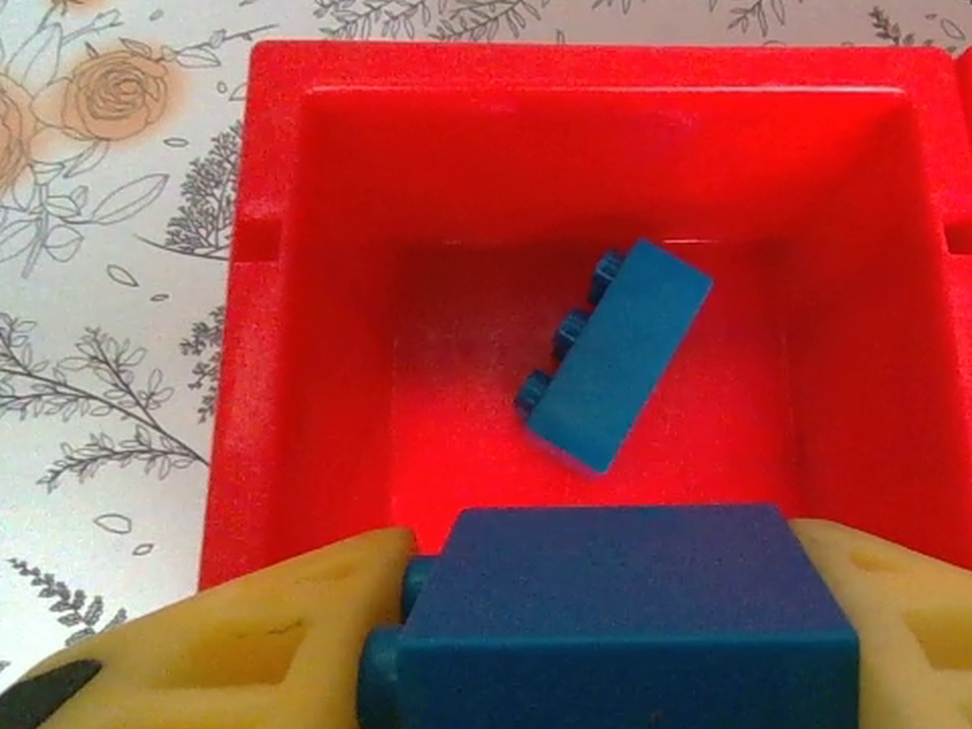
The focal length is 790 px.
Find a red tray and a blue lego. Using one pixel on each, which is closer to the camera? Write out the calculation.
Red tray: pixel (433, 198), depth ~ 16.5 cm
Blue lego: pixel (568, 633), depth ~ 6.3 cm
Depths: 6.3 < 16.5
Closer to the camera: blue lego
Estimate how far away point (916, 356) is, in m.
0.13
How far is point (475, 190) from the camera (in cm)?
16.2
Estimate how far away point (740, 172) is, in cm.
15.8
